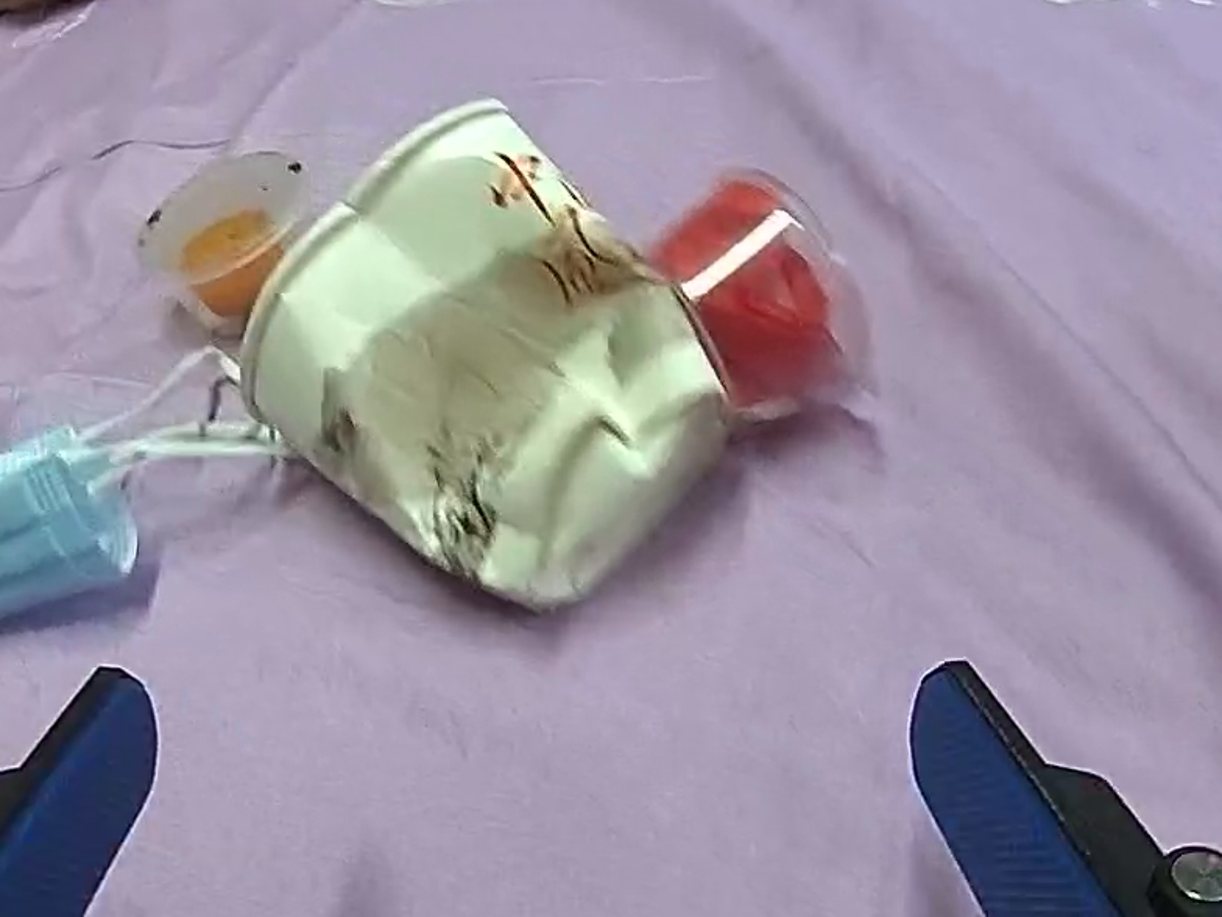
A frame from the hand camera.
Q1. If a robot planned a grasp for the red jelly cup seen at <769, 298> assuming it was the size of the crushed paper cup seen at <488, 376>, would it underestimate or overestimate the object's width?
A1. Overestimate

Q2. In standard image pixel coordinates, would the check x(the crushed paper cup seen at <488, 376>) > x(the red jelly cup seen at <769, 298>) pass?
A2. No

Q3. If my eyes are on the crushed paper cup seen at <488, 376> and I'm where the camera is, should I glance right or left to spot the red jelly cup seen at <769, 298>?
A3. Right

